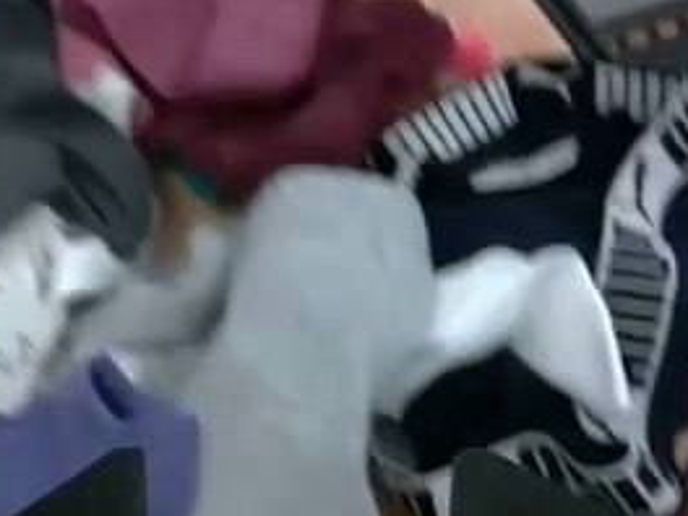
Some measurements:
viewer distance to the spot at (582,269) ... 13.0 in.
camera depth of the spot at (66,1) ... 16.5 in.
depth reading for the spot at (342,301) ... 11.9 in.
the spot at (319,14) depth ... 18.8 in.
real distance the spot at (66,1) to the spot at (319,14) ... 5.4 in.
farther item, the spot at (527,423) vs the spot at (538,48) ... The spot at (538,48).
